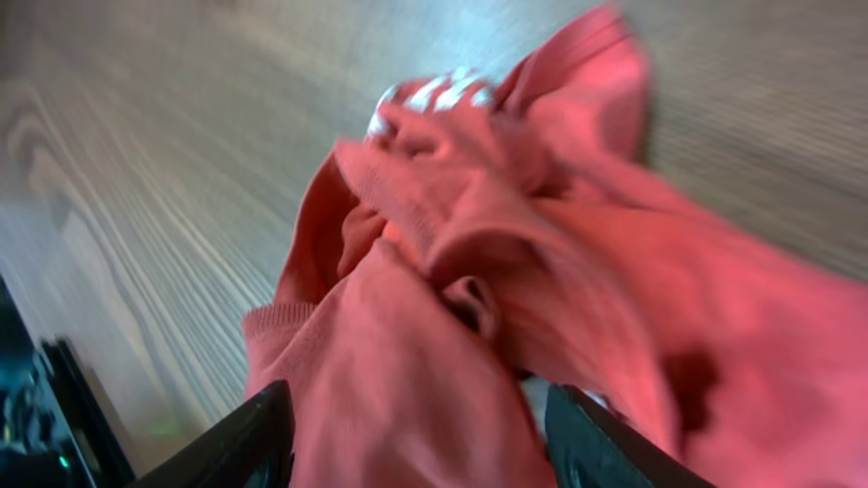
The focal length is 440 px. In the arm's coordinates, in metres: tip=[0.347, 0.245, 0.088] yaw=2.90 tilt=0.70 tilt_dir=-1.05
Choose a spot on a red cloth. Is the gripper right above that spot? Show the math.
Red cloth: at (502, 255)
Spot straight below the gripper: (467, 383)
Offset right in the image ≈ 0.003 m
Offset up in the image ≈ 0.033 m
Image right, in the arm's axes = (cos(yaw), sin(yaw)) = (cos(2.90), sin(2.90)) = (-0.971, 0.239)
Image up, in the arm's axes = (-sin(yaw), cos(yaw)) = (-0.239, -0.971)
Move = offset right · image right + offset up · image up = 0.003 · (-0.971, 0.239) + 0.033 · (-0.239, -0.971) = (-0.011, -0.031) m
New position = tip + move = (0.347, 0.245) + (-0.011, -0.031) = (0.336, 0.214) m
Length of the move = √((-0.011)² + (-0.031)²) = 0.033 m
Lined up (within 0.02 m)? 0.033 ≥ 0.02, so no
